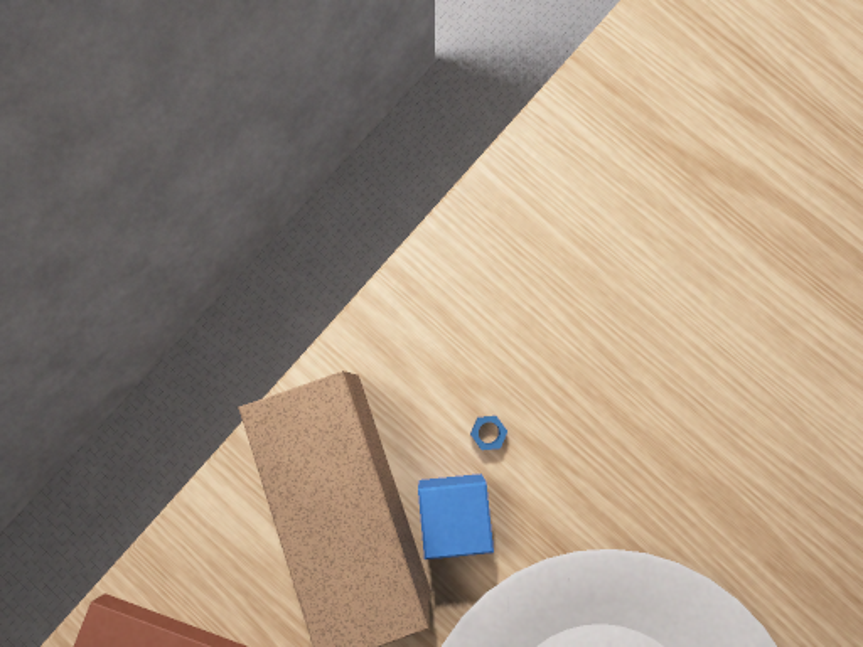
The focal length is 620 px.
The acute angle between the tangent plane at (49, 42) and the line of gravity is 0°.
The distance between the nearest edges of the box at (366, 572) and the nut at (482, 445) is 4.4 centimeters.
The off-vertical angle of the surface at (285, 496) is 90°.
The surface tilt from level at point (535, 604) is 25°.
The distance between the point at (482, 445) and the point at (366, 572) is 8.6 centimeters.
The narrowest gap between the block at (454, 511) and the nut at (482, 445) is 1.2 centimeters.
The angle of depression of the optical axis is 83°.
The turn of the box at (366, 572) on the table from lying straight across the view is 71°.
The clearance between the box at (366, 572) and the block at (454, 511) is 0.5 centimeters.
